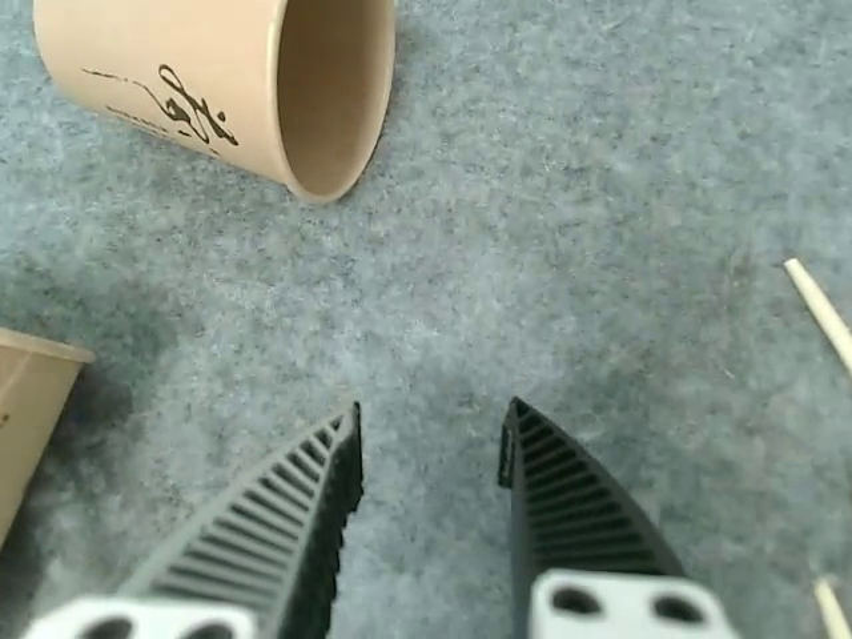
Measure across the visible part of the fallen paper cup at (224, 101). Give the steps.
Physical size ≈ 9.5 cm
Edge pixels: (76, 101), (388, 101)
Size in the image = 388 - 76 = 312 px
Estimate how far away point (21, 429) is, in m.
0.14
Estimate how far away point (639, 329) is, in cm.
18.2
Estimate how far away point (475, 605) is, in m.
0.16
